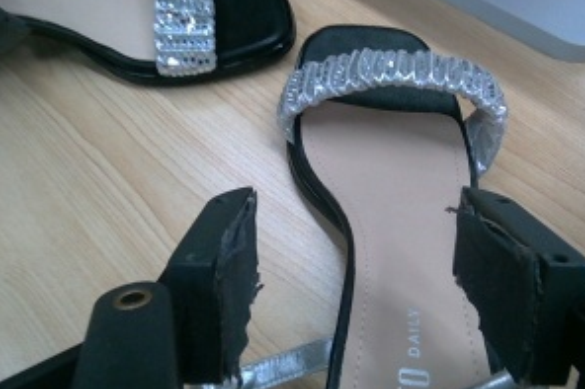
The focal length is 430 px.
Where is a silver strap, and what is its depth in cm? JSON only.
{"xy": [184, 2], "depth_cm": 21.9}
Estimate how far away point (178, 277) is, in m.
0.071
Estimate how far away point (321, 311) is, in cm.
17.9
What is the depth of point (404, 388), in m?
0.128
